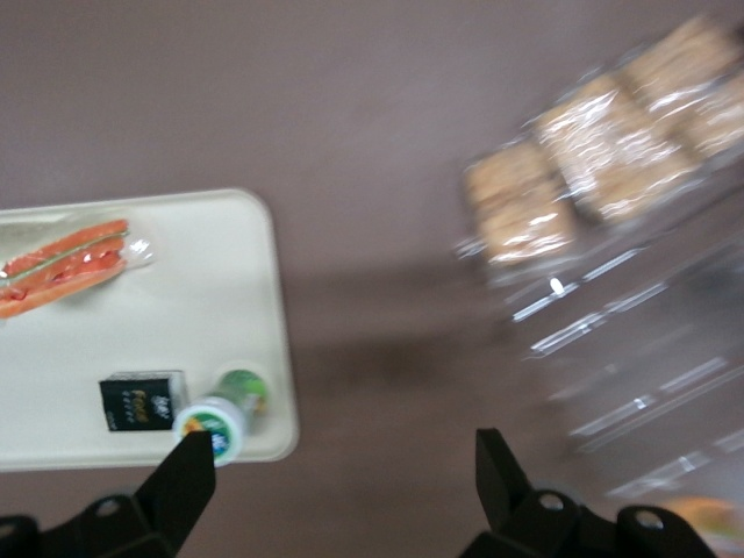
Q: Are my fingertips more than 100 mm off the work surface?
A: Yep
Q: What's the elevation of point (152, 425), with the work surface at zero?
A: 29 mm
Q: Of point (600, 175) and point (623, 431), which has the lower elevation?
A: Point (623, 431)
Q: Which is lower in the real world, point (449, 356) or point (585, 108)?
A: Point (449, 356)
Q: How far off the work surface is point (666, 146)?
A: 50 mm
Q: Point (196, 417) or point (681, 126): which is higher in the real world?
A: Point (196, 417)
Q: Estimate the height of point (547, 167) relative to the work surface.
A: 28 mm
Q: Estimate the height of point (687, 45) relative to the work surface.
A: 29 mm
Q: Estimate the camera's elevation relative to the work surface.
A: 406 mm
